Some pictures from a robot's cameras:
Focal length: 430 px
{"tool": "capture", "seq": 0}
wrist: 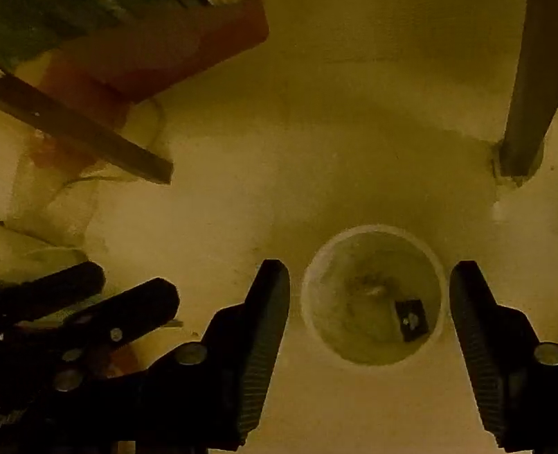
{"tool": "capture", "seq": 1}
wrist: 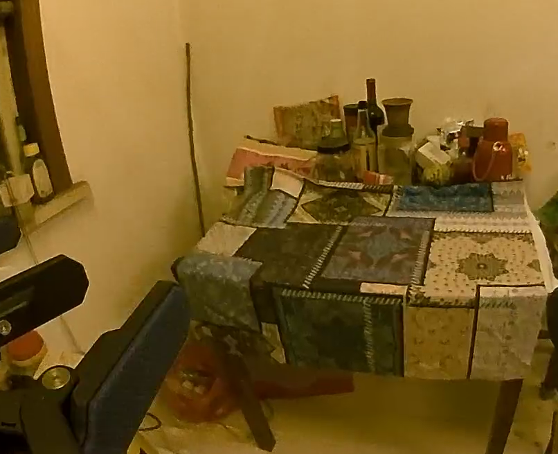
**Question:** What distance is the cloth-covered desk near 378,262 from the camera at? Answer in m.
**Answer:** 0.797 meters

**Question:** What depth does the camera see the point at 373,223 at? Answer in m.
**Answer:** 0.940 meters

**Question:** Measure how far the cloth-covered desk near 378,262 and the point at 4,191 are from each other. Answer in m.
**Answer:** 0.896 meters

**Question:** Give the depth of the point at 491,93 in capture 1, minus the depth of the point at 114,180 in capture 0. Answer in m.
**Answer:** 0.236 meters

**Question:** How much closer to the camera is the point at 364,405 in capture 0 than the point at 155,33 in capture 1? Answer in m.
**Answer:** 0.692 meters

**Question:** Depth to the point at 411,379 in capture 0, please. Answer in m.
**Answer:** 0.603 meters

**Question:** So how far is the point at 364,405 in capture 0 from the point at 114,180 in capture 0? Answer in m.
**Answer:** 0.668 meters

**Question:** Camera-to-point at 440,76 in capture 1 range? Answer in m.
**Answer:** 1.163 meters

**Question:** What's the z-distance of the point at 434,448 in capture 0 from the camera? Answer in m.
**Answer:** 0.573 meters

